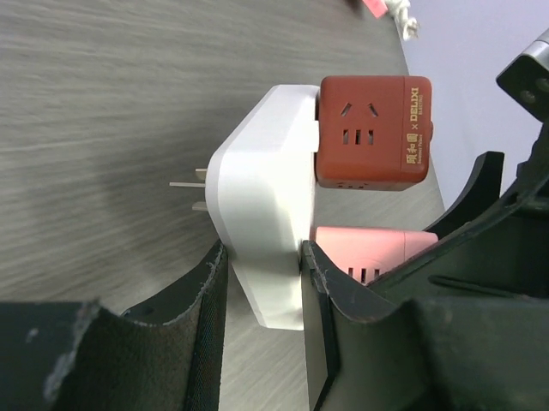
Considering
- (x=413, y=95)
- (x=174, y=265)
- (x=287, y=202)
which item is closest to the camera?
(x=287, y=202)

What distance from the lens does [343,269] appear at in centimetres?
16.6

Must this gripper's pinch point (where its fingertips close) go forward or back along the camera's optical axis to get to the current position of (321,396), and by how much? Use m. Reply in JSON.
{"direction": "back", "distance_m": 0.060}

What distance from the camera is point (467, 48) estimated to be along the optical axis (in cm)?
54.3

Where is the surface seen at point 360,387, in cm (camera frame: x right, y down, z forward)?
(1.5, 3.2, 6.0)

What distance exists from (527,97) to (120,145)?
0.749 feet

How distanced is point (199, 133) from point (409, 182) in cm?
13.1

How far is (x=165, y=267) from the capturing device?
18.4 cm

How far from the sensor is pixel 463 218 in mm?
210

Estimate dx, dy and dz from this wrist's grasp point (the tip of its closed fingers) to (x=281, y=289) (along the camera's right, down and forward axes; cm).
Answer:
(0.6, 1.9, 0.4)

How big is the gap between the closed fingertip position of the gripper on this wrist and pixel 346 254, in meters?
0.04

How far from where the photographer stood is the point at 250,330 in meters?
0.22

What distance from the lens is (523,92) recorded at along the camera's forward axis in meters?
0.19

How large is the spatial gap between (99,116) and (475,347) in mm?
187

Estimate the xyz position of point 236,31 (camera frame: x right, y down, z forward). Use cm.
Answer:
(-3.0, -13.7, 26.0)

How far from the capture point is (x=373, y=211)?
378mm

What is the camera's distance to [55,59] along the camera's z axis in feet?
0.53

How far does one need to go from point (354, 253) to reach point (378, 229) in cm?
1.8

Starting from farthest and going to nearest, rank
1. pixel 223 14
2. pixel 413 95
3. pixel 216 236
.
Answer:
1. pixel 223 14
2. pixel 216 236
3. pixel 413 95

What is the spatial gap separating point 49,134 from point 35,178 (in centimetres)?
2.2

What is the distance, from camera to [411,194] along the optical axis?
0.47 metres

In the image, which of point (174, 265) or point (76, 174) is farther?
point (174, 265)

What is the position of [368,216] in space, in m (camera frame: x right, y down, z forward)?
(0.101, 0.010, 0.367)

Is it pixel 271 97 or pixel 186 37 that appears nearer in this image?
pixel 271 97

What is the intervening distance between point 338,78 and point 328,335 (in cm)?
13.8

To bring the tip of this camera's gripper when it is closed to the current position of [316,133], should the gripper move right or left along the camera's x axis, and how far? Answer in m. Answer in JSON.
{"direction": "right", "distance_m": 0.024}

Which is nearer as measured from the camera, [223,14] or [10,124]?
[10,124]
